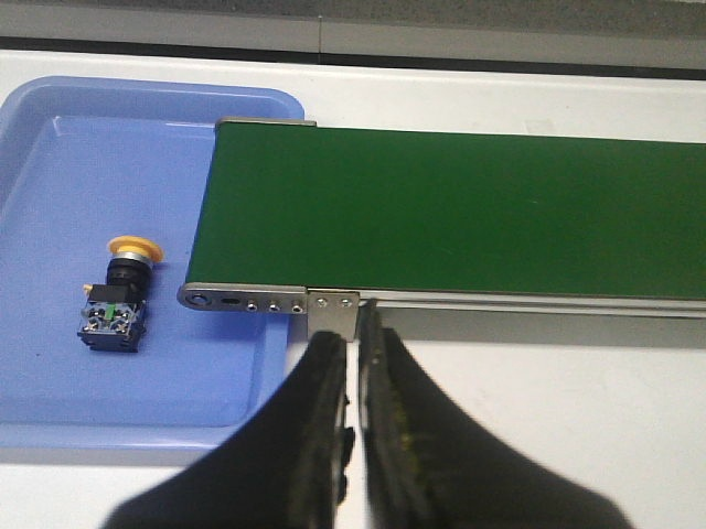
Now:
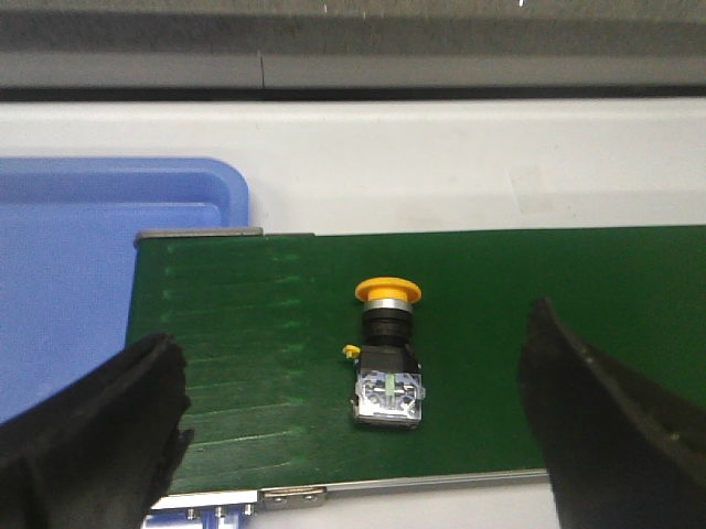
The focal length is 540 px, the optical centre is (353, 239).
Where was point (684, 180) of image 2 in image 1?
[680, 138]
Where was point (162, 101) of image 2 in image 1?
[237, 60]
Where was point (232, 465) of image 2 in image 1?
[284, 270]
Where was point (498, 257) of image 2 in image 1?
[508, 155]
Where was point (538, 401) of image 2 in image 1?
on the gripper
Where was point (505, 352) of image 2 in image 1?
[510, 217]
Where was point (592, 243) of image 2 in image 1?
[589, 150]
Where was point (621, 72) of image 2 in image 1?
[624, 49]
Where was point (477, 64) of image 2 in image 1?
[498, 35]
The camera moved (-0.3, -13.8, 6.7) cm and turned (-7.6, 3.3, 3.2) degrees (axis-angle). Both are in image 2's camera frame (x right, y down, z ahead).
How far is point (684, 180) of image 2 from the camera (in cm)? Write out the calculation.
Same point in image 1: (680, 138)
Lens distortion: small
Without the rotation = (680, 138) rotated by (7.6, -3.3, -3.2) degrees = (642, 49)
Parallax in y = 49 - 180 = -131 px
Pixels from centre = 49 - 239 = -190 px
Depth = (focal length * move down - pixels from centre * move ahead) / parallax = (540 * (-13.8) - (-190) * 6.7) / (-131) = (-7452 - (-1273)) / (-131) = -6179 / (-131) = 47.2 cm
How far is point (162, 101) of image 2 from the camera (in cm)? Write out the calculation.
Same point in image 1: (237, 60)
Lens distortion: small
Without the rotation = (237, 60) rotated by (7.6, -3.3, -3.2) degrees = (184, -19)
Parallax in y = -19 - 101 = -120 px
Pixels from centre = -19 - 239 = -258 px
Depth = (focal length * move down - pixels from centre * move ahead) / parallax = (540 * (-13.8) - (-258) * 6.7) / (-120) = (-7452 - (-1728.6)) / (-120) = -5723.4 / (-120) = 47.7 cm
